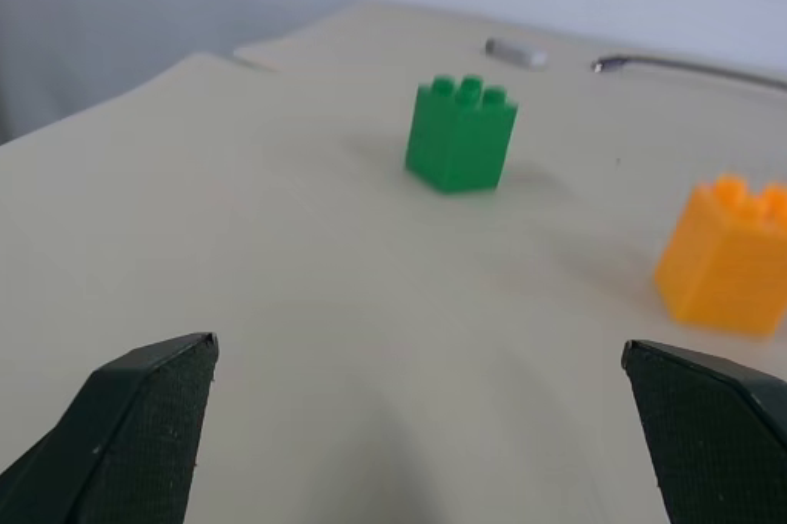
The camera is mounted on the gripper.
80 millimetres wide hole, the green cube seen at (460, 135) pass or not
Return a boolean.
True
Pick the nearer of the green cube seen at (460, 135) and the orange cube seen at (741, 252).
The orange cube.
